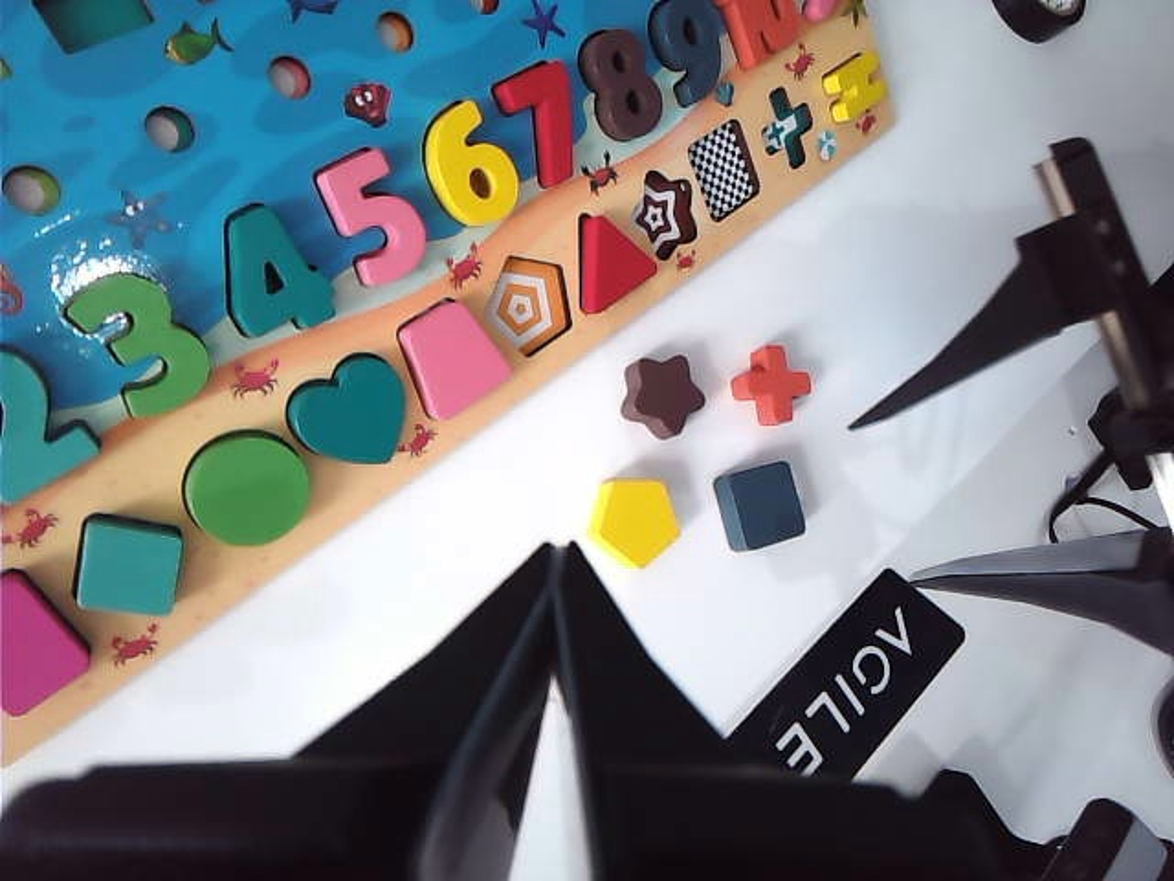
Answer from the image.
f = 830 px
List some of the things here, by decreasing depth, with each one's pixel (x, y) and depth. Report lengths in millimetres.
- black AGILE sign: [848, 692], 416 mm
- yellow pentagon block: [857, 85], 394 mm
- red cross block: [769, 382], 356 mm
- wooden number puzzle board: [714, 169], 353 mm
- dark blue square block: [760, 507], 343 mm
- brown star block: [663, 213], 342 mm
- brown star block: [661, 397], 332 mm
- red triangle block: [611, 265], 318 mm
- yellow pentagon block: [635, 520], 318 mm
- pink trapezoid block: [454, 364], 285 mm
- teal heart block: [356, 415], 270 mm
- green circle block: [250, 487], 254 mm
- pink trapezoid block: [41, 654], 227 mm

